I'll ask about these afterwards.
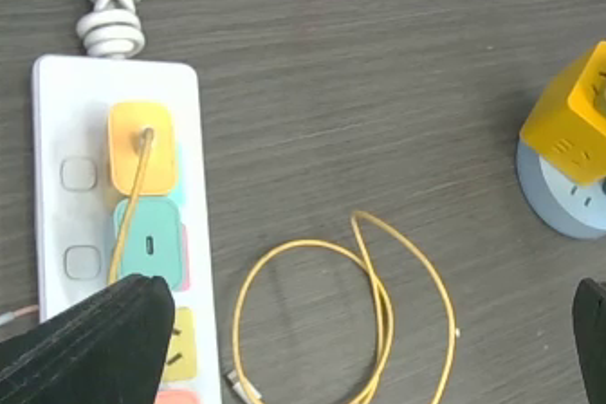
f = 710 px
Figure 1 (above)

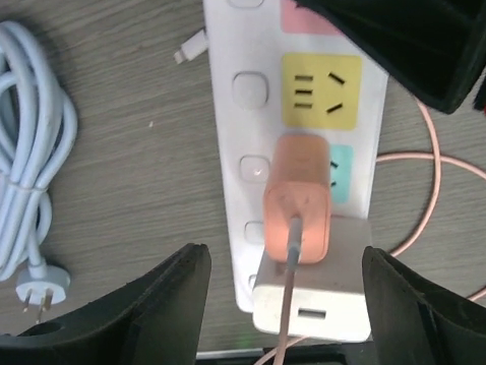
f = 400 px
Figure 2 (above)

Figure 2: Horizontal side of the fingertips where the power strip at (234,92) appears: left
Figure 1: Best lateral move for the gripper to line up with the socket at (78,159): left.
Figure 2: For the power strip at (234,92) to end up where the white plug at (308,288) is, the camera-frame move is 33 mm right, 86 mm down and 11 mm back.
